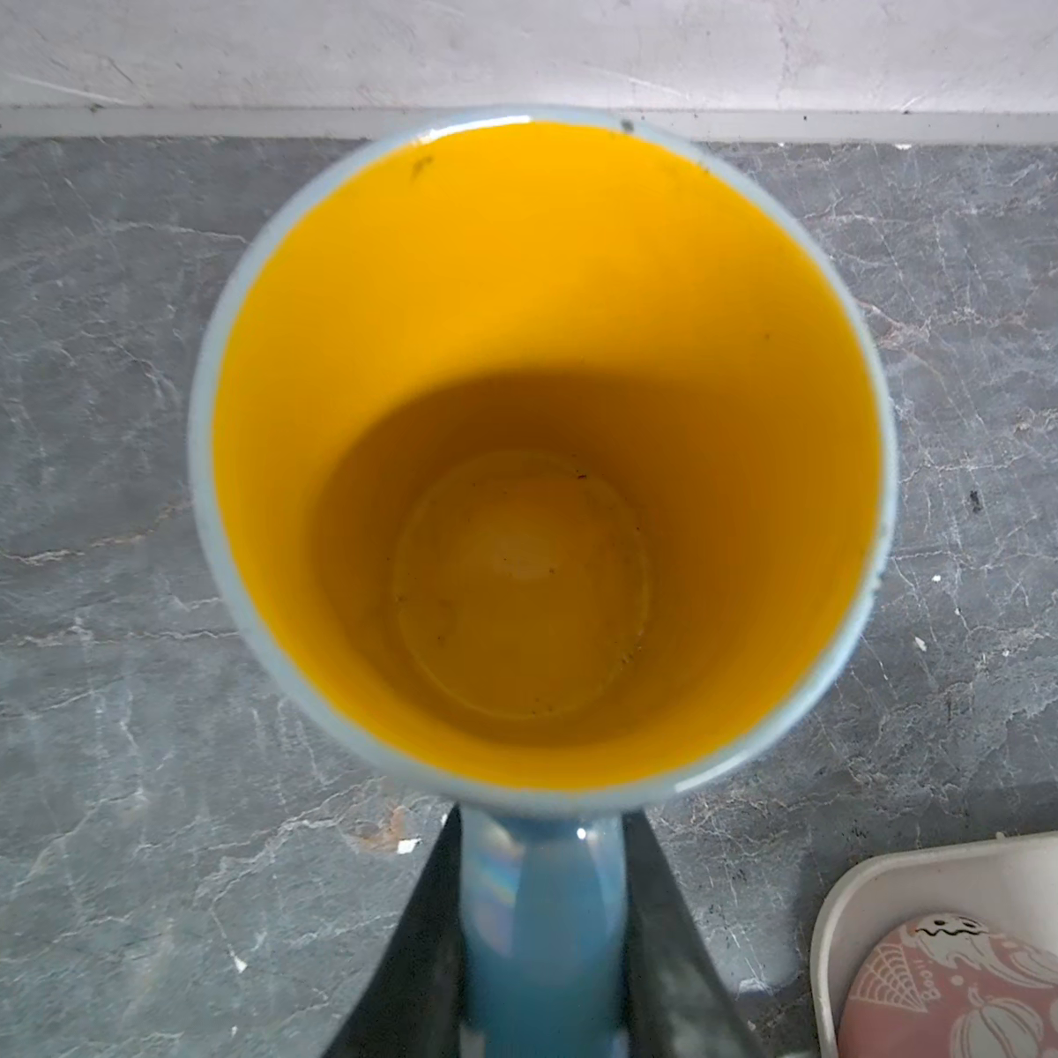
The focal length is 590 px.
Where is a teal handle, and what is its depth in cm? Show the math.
Pixel: (540, 868)
Opposite edges: (463, 931), (624, 931)
Apparent size = 624 - 463 = 161 px
Real size ≈ 1.7 cm
Distance = focal length × real size / apparent size = 590 × 1.7 / 161 = 6.2 cm
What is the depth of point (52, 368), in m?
0.227
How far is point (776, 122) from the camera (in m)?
0.292
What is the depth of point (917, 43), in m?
0.287
